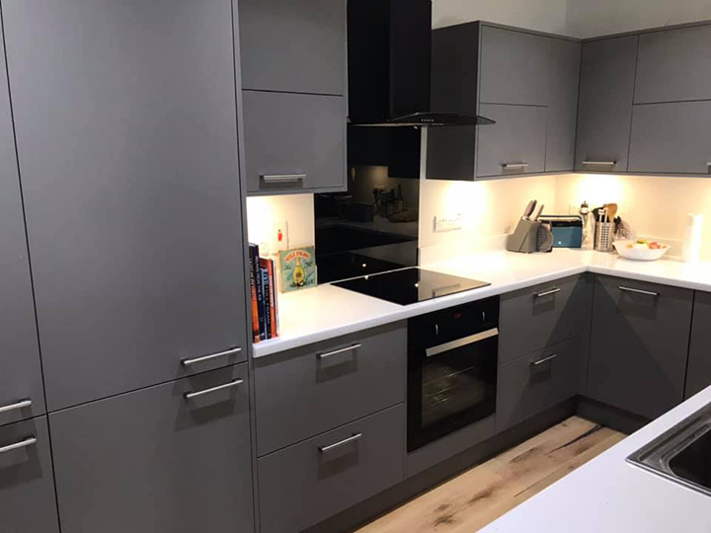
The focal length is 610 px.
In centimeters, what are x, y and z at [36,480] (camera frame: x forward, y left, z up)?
(167, 88, -59)

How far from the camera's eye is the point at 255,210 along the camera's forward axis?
2594 millimetres

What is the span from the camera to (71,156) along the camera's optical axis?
159cm

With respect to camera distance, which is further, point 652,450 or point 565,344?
point 565,344

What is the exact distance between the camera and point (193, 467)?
196cm

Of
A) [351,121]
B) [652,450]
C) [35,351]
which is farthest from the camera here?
[351,121]

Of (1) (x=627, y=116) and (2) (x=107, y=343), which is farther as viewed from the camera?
(1) (x=627, y=116)

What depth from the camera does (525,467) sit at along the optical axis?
3.00m

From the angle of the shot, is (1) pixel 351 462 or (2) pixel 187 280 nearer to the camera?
(2) pixel 187 280

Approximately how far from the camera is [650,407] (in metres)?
3.13

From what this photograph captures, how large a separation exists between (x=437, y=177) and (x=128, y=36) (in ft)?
6.20

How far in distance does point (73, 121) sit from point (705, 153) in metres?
2.89

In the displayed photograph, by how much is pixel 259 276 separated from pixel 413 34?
128 centimetres

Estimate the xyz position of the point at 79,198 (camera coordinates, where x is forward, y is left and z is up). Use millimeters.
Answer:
(1622, 735, 180)

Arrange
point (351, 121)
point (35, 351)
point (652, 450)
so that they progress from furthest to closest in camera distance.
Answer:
point (351, 121), point (35, 351), point (652, 450)

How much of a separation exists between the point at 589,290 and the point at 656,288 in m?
0.36

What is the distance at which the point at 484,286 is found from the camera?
2.79 meters

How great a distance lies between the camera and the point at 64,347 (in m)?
1.66

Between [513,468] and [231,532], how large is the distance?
150cm

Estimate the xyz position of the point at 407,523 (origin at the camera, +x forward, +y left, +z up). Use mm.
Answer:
(2570, -219, -1085)

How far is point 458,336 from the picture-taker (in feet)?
8.85

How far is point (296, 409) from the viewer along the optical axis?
2.17 m

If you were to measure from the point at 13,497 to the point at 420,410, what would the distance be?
154cm
